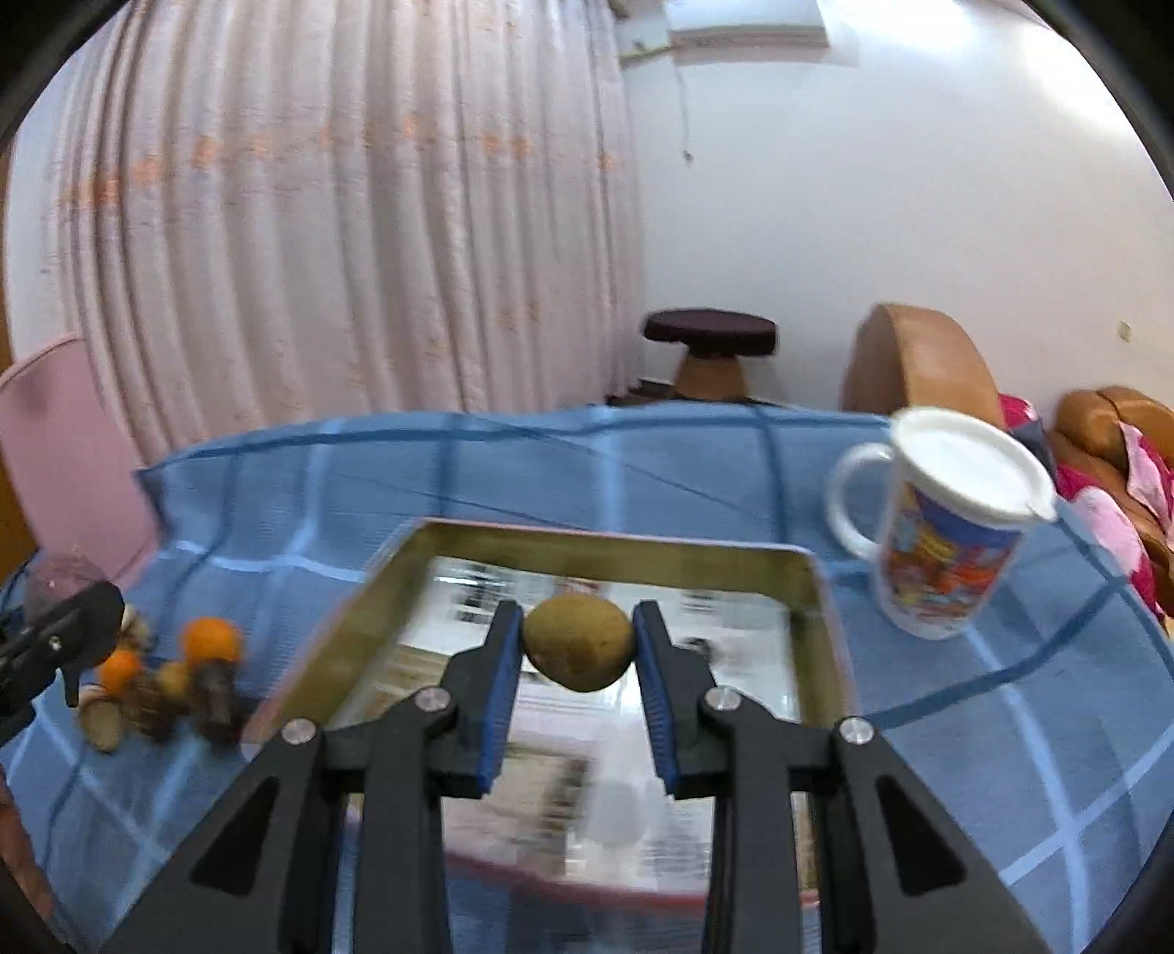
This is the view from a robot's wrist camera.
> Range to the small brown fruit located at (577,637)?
10.5 centimeters.
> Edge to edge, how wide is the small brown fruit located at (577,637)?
2.8 centimeters.
